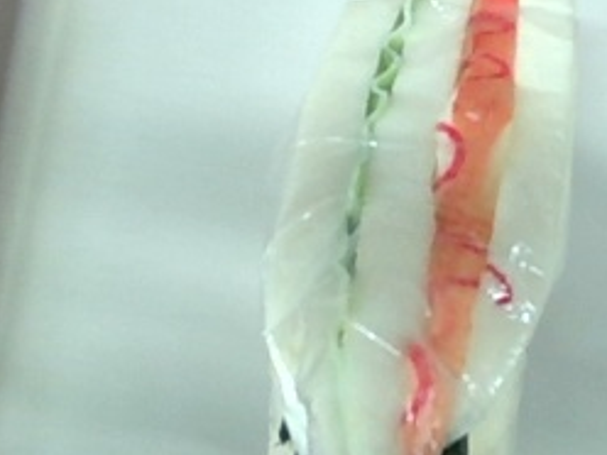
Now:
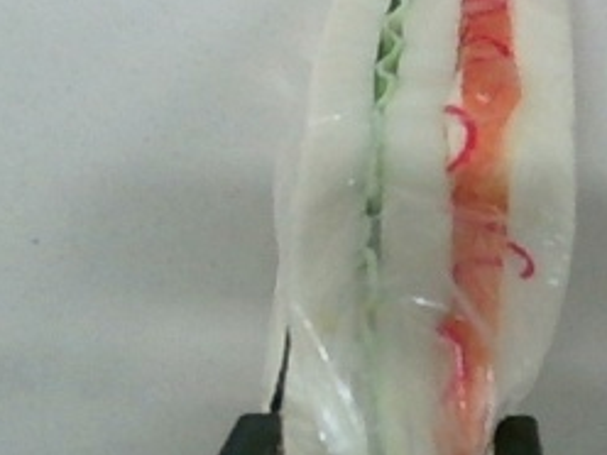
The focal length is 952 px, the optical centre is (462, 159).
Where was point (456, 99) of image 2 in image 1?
moved
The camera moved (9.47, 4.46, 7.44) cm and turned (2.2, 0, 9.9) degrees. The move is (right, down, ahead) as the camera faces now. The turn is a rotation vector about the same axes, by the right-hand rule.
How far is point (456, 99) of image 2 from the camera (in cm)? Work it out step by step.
In image 1: it moved, so can't triangulate
Depth by eye ≈ 16.8 cm
